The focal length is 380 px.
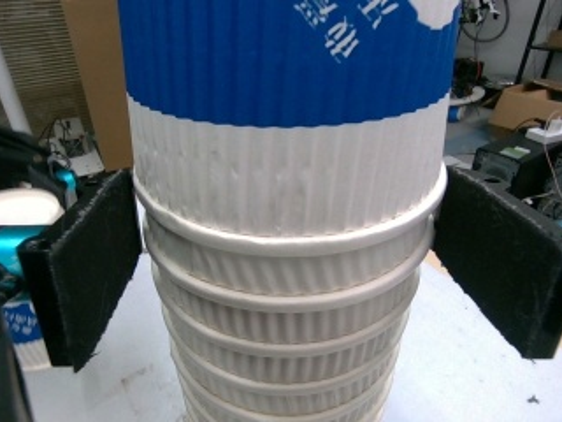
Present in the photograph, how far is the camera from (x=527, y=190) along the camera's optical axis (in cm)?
153.4

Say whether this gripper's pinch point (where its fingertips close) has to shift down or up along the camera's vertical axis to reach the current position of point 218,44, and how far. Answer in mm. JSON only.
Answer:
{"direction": "up", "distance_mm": 30}

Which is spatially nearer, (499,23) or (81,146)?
(81,146)

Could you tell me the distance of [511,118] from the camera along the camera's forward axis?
2.433m

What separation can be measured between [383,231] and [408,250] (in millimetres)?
14

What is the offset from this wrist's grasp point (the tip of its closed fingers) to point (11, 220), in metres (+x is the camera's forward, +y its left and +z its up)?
(0.091, 0.153, 0.001)

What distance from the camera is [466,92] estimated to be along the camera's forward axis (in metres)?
2.976

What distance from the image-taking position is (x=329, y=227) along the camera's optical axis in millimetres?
67

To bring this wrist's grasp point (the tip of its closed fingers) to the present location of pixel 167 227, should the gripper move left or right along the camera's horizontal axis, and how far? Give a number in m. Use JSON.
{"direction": "left", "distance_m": 0.023}

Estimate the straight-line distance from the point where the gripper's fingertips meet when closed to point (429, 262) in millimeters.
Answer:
424

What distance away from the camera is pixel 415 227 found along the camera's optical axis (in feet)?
0.263

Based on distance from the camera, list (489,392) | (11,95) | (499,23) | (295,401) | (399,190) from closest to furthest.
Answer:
(399,190)
(295,401)
(489,392)
(11,95)
(499,23)

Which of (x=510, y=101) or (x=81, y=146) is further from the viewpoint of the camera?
(x=510, y=101)

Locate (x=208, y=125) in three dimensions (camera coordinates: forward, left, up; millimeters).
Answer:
(59, 12, 13)

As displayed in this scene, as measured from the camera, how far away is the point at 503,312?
0.084 metres

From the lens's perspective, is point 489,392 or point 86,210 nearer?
point 86,210

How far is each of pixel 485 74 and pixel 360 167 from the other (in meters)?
3.715

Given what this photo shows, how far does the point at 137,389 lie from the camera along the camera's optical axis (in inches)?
13.36

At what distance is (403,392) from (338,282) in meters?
0.320

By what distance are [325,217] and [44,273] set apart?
50mm

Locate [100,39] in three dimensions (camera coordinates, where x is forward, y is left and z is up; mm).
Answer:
(1636, 800, 761)

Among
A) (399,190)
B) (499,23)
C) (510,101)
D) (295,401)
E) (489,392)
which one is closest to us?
(399,190)

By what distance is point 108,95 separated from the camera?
175.8 cm

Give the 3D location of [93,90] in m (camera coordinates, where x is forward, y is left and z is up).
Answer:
(1.714, 0.870, 0.560)

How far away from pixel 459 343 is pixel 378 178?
0.382 metres

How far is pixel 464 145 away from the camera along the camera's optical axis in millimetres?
2461
